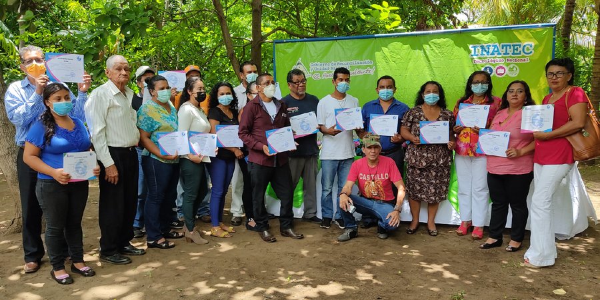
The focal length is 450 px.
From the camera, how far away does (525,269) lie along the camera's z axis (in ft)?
14.3

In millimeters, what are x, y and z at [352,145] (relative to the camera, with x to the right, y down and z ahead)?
(668, -55, 5793)

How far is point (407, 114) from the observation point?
216 inches

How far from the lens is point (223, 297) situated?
379 cm

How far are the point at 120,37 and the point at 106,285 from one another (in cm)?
407

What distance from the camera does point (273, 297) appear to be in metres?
3.79

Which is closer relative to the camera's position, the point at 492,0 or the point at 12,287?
the point at 12,287

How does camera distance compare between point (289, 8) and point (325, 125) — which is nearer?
point (325, 125)

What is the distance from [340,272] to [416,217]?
172 cm

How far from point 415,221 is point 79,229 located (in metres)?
3.77

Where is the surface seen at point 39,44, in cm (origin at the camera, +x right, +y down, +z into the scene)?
(-499, -202, 870)

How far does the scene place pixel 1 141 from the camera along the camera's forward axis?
5441 millimetres

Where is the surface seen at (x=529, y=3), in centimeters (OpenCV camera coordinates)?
(885, -564, 1748)

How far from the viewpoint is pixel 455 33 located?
20.5 ft

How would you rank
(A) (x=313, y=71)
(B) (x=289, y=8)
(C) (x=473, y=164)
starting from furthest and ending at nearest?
(B) (x=289, y=8) → (A) (x=313, y=71) → (C) (x=473, y=164)

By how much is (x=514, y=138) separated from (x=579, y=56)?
39.0 ft

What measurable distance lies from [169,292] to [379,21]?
488cm

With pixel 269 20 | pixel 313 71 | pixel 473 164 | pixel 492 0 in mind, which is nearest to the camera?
pixel 473 164

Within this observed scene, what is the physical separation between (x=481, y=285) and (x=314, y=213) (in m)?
2.66

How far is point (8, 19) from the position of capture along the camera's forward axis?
38.4ft

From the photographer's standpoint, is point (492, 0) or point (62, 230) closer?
point (62, 230)

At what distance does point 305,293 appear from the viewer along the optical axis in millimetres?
3844

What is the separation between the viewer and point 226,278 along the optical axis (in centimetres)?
422
